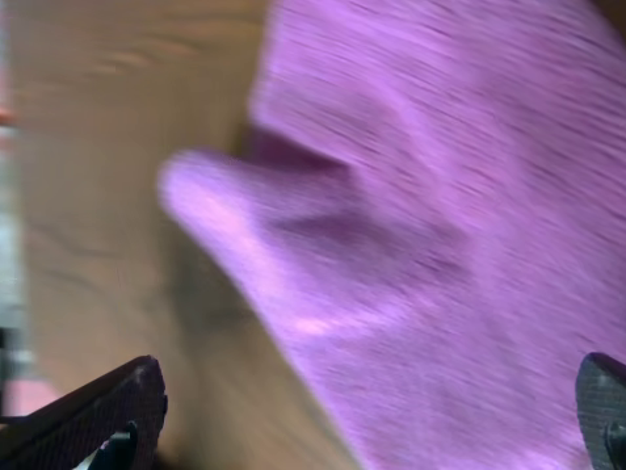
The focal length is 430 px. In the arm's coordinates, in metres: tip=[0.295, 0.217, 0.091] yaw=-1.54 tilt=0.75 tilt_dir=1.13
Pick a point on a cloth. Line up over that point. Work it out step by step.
Cloth: at (465, 226)
Spot straight below the gripper: (521, 298)
Offset right in the picture ≈ -0.025 m
Offset up in the picture ≈ 0.027 m
Picture right, in the arm's axes = (cos(yaw), sin(yaw)) = (cos(-1.54), sin(-1.54)) = (0.031, -1.000)
Picture up, in the arm's axes = (-sin(yaw), cos(yaw)) = (1.000, 0.031)
Move = offset right · picture right + offset up · picture up = -0.025 · (0.031, -1.000) + 0.027 · (1.000, 0.031) = (0.026, 0.026) m
Goal = tip + move = (0.295, 0.217) + (0.026, 0.026) = (0.321, 0.243) m
Length of the move = √(0.026² + 0.026²) = 0.037 m
Lined up to begin with (within 0.02 m)? 0.037 ≥ 0.02, so no
